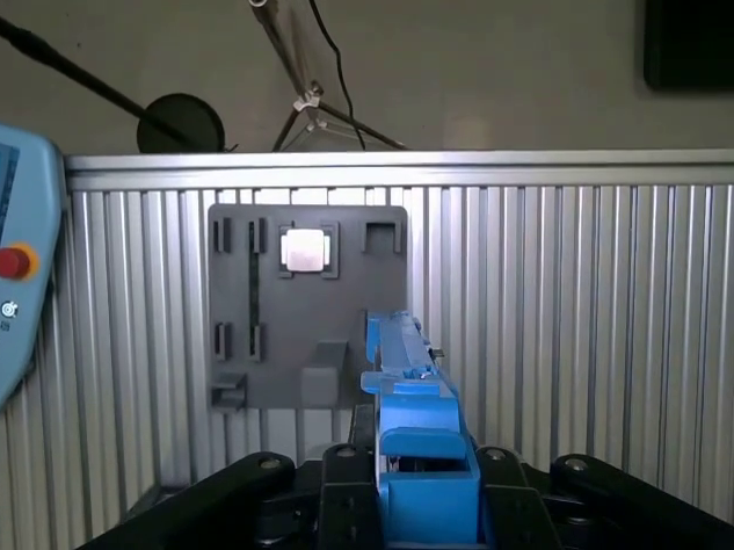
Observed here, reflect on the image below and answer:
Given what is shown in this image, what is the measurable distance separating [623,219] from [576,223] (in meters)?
0.05

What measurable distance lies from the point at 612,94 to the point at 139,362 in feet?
4.51

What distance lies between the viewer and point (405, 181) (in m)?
0.48

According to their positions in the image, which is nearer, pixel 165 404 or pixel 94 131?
pixel 165 404

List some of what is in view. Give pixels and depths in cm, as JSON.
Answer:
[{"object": "small chip", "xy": [305, 252], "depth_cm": 46.6}, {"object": "gray tray", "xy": [343, 332], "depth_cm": 48.0}]

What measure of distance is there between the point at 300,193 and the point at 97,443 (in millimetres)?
347

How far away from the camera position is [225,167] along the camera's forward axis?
482 mm

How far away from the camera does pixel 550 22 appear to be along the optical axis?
1.29 meters

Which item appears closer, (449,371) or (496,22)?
(449,371)

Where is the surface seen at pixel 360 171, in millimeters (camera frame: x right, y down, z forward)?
(-7, -108, 482)

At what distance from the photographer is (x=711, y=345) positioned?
49.3cm

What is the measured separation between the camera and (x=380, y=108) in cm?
128.6

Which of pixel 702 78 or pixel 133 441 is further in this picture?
pixel 702 78

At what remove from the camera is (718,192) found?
48.8 cm

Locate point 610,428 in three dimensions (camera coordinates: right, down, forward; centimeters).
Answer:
(26.5, 16.7, 49.5)

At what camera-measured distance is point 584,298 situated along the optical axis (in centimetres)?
49.1

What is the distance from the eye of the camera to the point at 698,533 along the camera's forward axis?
0.277 feet

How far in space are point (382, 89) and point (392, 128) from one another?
0.11 meters
